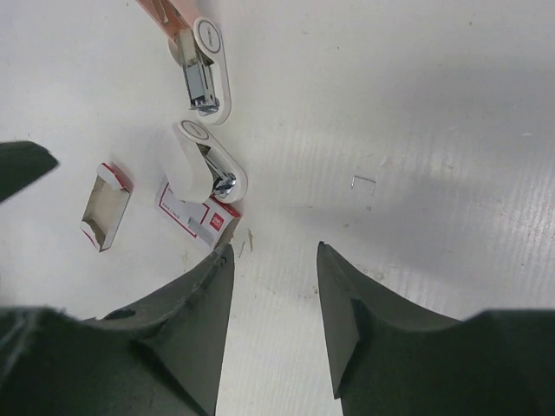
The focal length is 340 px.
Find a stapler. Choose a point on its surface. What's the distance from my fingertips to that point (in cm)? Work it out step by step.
Where the fingertips would meet: pixel (275, 250), depth: about 14.9 cm
Stapler: pixel (195, 38), depth: about 21.0 cm
Ahead = object depth - fingertip depth = 21.0 - 14.9 = 6.1 cm
Right of the fingertips: about -5.1 cm
Down from the fingertips: about -12.6 cm
Total distance = sqrt(ahead^2 + right^2 + down^2) = sqrt(6.1^2 + (-5.1)^2 + (-12.6)^2) = 14.9 cm
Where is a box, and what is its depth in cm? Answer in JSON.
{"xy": [206, 224], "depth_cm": 23.6}
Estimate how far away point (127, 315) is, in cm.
7.2
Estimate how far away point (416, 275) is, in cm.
18.0
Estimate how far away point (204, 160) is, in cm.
21.2
